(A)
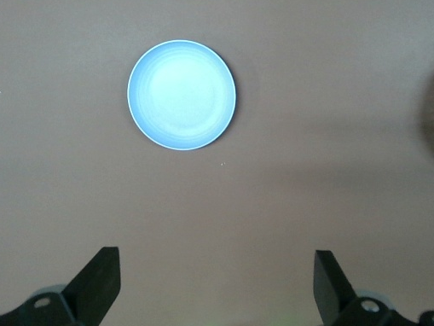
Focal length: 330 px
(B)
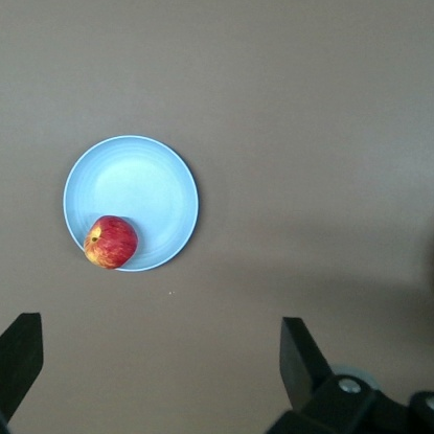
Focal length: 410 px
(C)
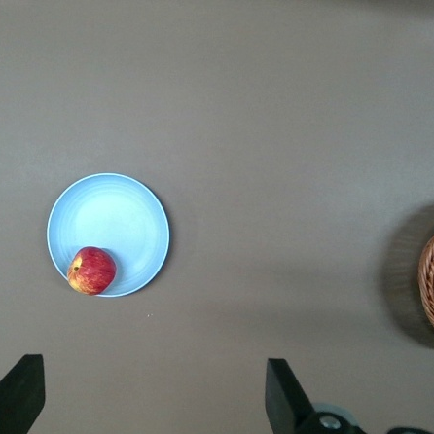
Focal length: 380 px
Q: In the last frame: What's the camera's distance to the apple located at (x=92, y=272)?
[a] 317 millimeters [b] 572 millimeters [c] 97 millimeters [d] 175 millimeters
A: b
